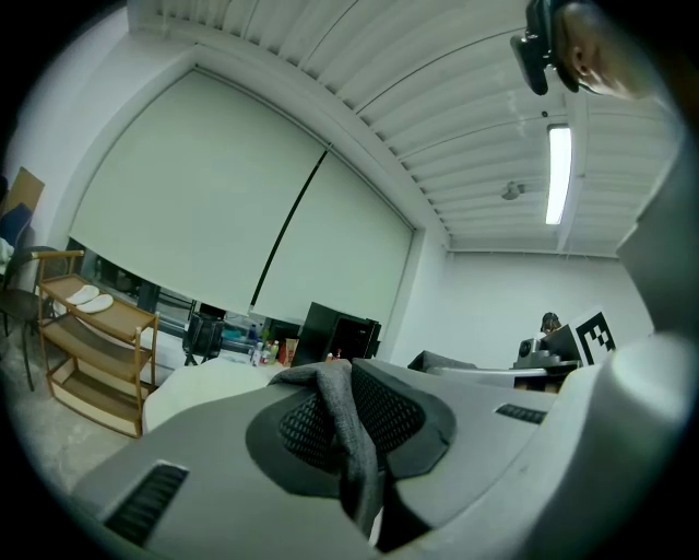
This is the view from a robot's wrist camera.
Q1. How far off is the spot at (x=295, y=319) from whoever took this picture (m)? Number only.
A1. 1.40

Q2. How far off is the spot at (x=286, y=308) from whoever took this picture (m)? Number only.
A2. 1.35

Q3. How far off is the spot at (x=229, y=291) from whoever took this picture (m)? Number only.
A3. 1.06

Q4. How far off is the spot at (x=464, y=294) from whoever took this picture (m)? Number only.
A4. 2.54

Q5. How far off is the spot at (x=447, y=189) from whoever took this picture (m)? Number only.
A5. 1.85

